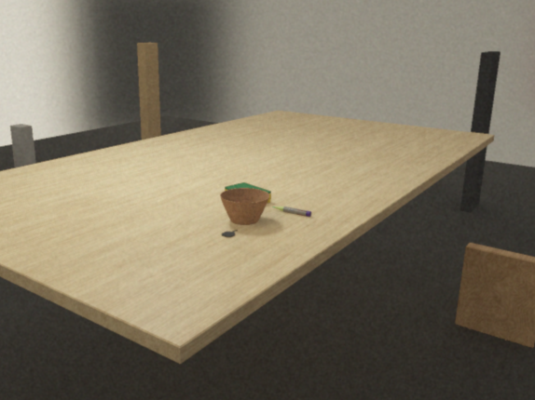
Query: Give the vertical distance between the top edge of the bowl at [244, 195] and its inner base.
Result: 5.8 cm
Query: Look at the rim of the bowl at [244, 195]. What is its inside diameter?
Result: 11.3 cm
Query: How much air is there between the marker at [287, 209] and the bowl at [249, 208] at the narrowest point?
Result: 6.3 cm
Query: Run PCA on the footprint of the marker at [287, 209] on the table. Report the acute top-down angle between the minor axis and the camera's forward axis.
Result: 28°
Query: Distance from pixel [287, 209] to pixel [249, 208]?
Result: 14.4 cm
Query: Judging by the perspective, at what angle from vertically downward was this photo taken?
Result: 72°
